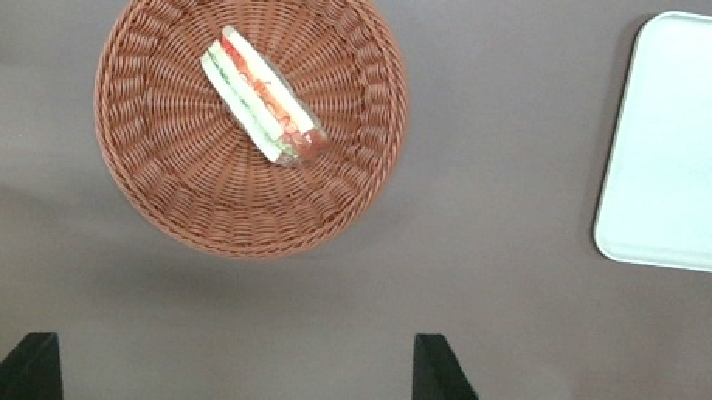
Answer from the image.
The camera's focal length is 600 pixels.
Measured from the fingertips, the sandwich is 0.365 meters away.
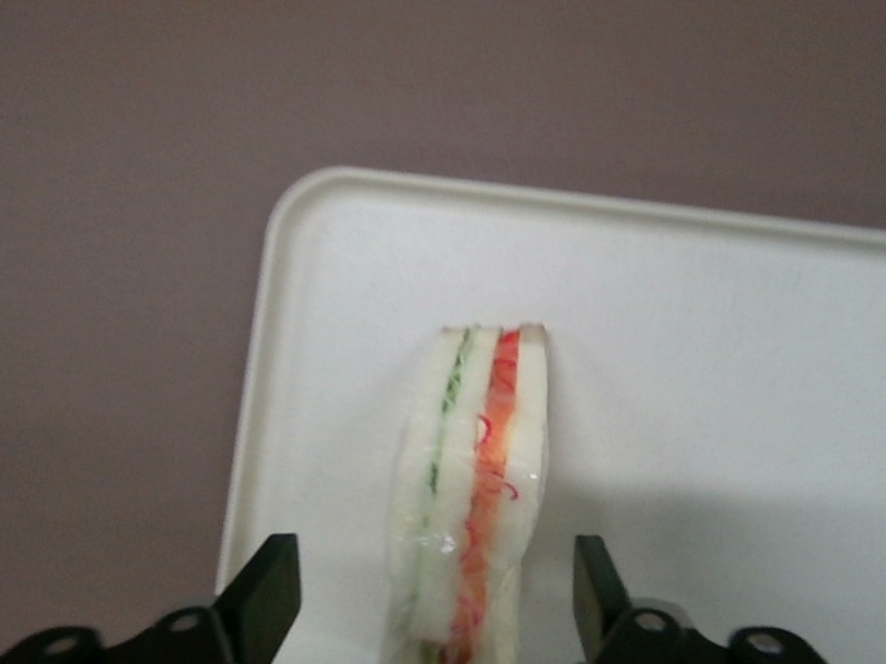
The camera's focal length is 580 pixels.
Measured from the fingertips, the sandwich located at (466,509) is 0.020 meters away.
